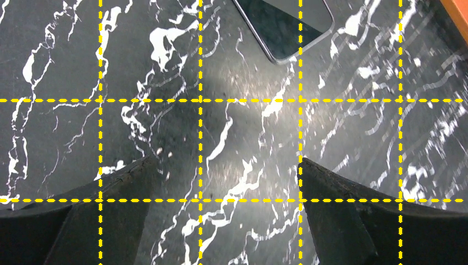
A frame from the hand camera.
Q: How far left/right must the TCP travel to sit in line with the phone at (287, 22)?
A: 5.7 centimeters right
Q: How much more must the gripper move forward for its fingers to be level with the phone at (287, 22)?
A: approx. 14.5 centimeters
